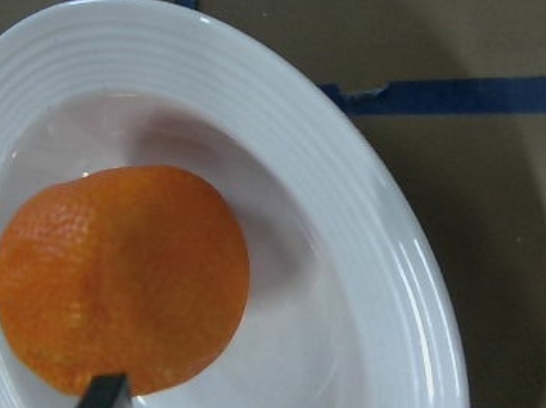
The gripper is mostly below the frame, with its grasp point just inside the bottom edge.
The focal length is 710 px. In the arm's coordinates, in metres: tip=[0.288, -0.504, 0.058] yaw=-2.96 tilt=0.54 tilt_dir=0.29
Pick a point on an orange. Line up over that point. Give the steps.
Orange: at (123, 263)
Where the gripper would land: (403, 331)
Gap right in the picture ≈ -0.067 m
Gap up in the picture ≈ 0.019 m
Picture right, in the arm's axes = (cos(yaw), sin(yaw)) = (cos(-2.96), sin(-2.96)) = (-0.984, -0.181)
Picture up, in the arm's axes = (-sin(yaw), cos(yaw)) = (0.181, -0.984)
Move = gap right × picture right + gap up × picture up = -0.067 × (-0.984, -0.181) + 0.019 × (0.181, -0.984) = (0.069, -0.007) m
Goal = tip + move = (0.288, -0.504) + (0.069, -0.007) = (0.357, -0.511) m
Length of the move = √(0.069² + (-0.007)²) = 0.069 m
Lined up before moving (within 0.02 m)? 0.069 ≥ 0.02, so no
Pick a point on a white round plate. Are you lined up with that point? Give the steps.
White round plate: at (334, 396)
Where the gripper would land: (403, 331)
Gap right in the picture ≈ -0.032 m
Gap up in the picture ≈ -0.036 m
Picture right, in the arm's axes = (cos(yaw), sin(yaw)) = (cos(-2.96), sin(-2.96)) = (-0.984, -0.181)
Picture up, in the arm's axes = (-sin(yaw), cos(yaw)) = (0.181, -0.984)
Move = gap right × picture right + gap up × picture up = -0.032 × (-0.984, -0.181) + (-0.036) × (0.181, -0.984) = (0.025, 0.041) m
Goal = tip + move = (0.288, -0.504) + (0.025, 0.041) = (0.313, -0.463) m
Length of the move = √(0.025² + 0.041²) = 0.048 m
Lined up (within 0.02 m)? 0.048 ≥ 0.02, so no
